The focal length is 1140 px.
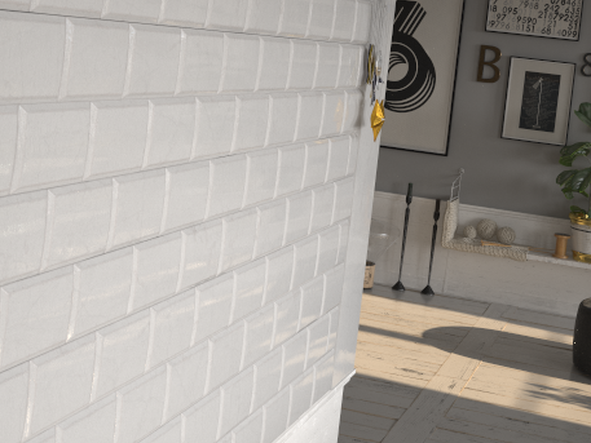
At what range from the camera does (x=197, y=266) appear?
2155 mm

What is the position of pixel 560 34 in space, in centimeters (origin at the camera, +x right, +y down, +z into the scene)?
(166, -117, 702)

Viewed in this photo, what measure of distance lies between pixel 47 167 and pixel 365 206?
1.81 m

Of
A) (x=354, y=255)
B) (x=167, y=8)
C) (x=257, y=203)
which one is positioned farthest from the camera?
(x=354, y=255)

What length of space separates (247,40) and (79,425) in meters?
0.80

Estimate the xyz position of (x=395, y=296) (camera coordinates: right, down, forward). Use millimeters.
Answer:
(625, 462, 7256)

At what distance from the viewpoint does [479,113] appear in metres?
7.27

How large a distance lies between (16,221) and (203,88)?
60 centimetres

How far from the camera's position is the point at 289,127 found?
253 cm

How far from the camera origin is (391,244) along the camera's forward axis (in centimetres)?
728

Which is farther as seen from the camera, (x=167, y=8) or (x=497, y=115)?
(x=497, y=115)

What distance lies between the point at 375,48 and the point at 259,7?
96cm

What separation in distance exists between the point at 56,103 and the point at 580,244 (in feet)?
18.7

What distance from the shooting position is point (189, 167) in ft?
6.74

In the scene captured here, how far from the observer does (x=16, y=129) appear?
1.49m

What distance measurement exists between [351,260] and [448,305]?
4.01 m

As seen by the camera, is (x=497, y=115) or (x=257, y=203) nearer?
(x=257, y=203)

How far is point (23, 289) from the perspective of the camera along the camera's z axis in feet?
5.19

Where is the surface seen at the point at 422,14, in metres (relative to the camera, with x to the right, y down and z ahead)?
(0.82, -1.33, 7.29)

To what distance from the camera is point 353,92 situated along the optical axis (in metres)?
3.01

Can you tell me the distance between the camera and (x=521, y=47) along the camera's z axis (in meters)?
7.13

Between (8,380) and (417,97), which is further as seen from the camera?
(417,97)

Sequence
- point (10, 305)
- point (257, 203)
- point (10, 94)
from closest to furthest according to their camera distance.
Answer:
point (10, 94)
point (10, 305)
point (257, 203)
